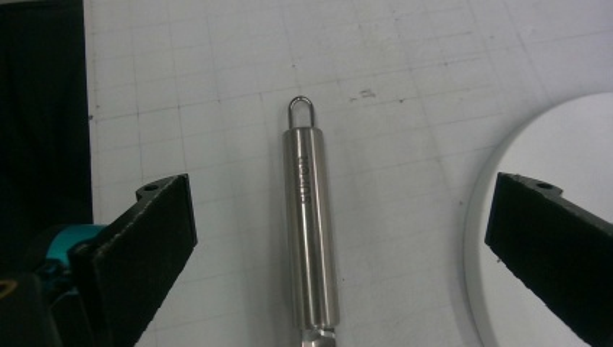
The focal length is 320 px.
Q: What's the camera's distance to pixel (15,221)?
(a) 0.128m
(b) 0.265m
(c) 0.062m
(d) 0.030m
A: b
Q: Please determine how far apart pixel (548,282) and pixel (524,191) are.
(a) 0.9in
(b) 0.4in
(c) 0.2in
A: a
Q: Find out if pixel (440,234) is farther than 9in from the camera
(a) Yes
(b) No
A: b
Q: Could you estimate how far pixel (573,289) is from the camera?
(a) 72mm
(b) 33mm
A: a
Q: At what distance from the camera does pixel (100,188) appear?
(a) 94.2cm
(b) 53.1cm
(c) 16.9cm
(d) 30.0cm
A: c
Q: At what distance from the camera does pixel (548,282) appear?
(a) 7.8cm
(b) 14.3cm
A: a
